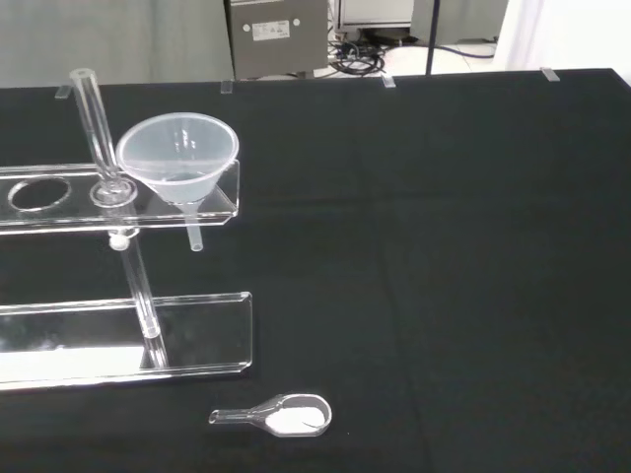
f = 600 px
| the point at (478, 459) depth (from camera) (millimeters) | 518 |
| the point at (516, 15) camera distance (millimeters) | 1645 |
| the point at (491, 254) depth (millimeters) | 709 |
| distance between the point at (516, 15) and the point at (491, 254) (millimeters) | 1172 |
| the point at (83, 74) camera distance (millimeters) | 424 |
